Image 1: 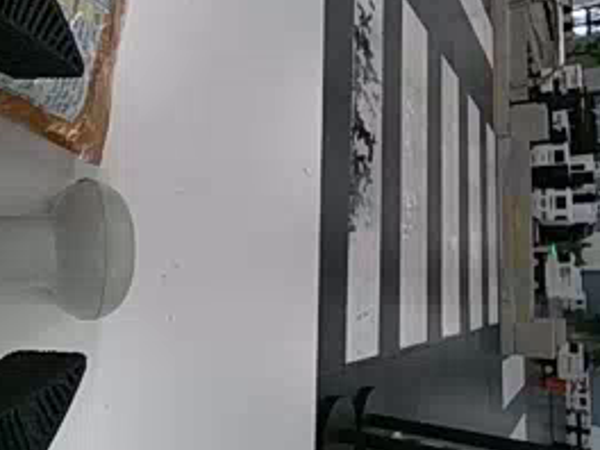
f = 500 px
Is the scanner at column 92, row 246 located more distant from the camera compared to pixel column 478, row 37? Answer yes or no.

no

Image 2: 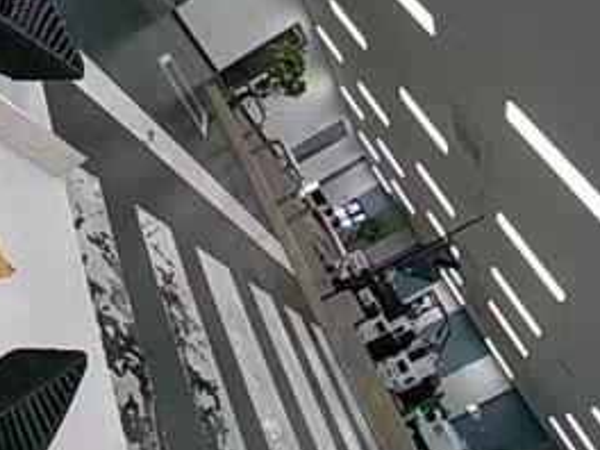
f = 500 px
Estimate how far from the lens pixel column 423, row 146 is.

roughly 8.27 m

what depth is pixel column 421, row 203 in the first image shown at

roughly 3.42 m

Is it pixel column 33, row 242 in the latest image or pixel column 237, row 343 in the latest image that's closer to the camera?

pixel column 33, row 242 in the latest image

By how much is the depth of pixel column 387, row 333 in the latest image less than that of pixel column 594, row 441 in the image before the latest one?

3.34 m

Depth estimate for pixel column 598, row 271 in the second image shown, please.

roughly 4.55 m

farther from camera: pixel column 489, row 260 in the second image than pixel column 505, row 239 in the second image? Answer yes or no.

yes

